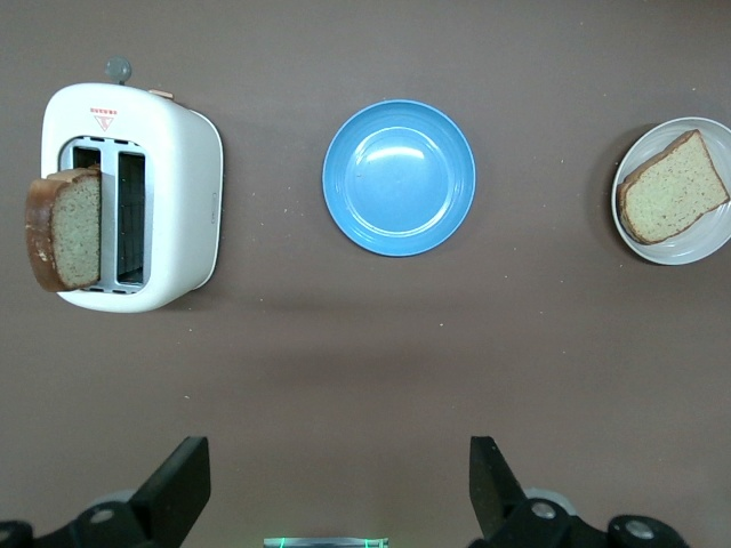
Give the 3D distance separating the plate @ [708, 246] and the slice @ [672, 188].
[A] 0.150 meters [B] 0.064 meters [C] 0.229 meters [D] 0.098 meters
D
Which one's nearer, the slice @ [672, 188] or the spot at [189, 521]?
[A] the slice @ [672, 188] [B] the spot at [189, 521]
B
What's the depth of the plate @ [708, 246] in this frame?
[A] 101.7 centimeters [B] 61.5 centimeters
B
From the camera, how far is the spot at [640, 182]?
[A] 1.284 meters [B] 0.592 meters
B
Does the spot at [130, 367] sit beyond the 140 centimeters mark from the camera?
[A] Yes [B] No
B
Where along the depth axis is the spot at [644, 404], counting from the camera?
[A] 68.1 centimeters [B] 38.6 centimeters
A
